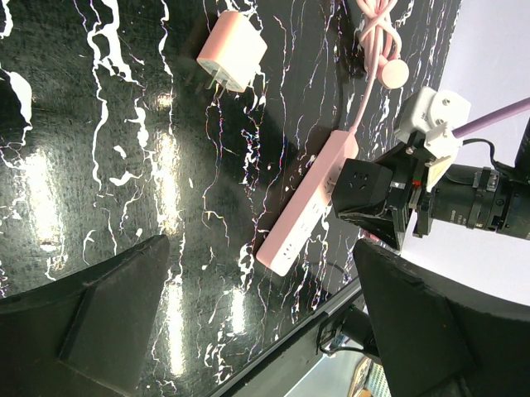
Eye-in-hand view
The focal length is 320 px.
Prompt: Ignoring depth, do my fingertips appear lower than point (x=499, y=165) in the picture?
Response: yes

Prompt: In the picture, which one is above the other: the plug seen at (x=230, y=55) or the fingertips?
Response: the plug seen at (x=230, y=55)

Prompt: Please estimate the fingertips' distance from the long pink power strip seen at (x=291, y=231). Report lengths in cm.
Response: 23

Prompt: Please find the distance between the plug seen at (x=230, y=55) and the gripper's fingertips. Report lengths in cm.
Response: 16

